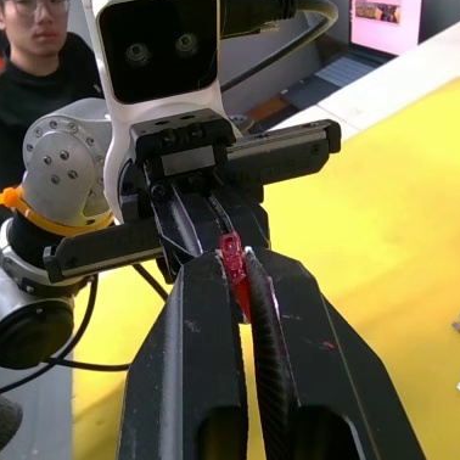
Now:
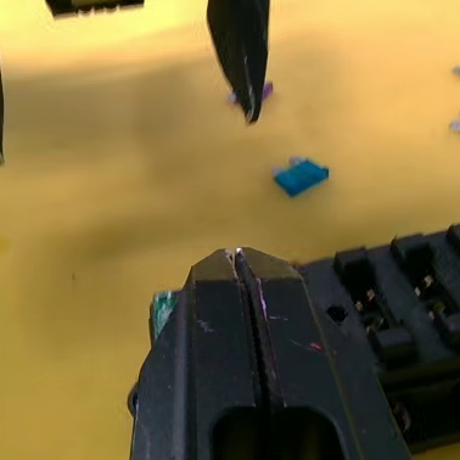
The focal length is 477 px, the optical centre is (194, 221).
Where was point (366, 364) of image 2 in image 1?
on the gripper
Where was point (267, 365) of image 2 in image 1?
on the gripper
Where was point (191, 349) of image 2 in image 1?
on the gripper
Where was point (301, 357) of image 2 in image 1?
on the gripper
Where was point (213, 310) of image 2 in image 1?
on the gripper
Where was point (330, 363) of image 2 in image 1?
on the gripper
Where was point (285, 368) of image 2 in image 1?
on the gripper
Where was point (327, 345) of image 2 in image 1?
on the gripper
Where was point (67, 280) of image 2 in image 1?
out of view
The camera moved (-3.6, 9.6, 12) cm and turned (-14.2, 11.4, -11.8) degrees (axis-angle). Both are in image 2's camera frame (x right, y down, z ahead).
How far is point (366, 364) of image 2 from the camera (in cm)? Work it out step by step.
In image 1: it moves with the camera, so can't triangulate
Estimated depth ≈ 6.6 cm
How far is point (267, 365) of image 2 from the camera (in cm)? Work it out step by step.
In image 1: it moves with the camera, so can't triangulate
Estimated depth ≈ 6.3 cm
